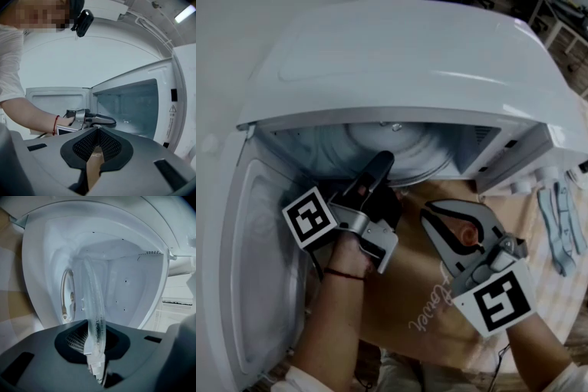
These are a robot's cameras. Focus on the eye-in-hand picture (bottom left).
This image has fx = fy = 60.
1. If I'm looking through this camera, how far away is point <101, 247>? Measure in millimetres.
149 mm.
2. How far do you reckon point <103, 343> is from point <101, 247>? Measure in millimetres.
230 mm.
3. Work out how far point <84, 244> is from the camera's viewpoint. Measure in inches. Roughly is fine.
5 in.
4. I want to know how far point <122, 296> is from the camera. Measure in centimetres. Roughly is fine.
24 cm.
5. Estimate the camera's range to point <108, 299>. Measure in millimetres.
343 mm.
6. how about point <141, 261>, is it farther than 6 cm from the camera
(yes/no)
Yes.
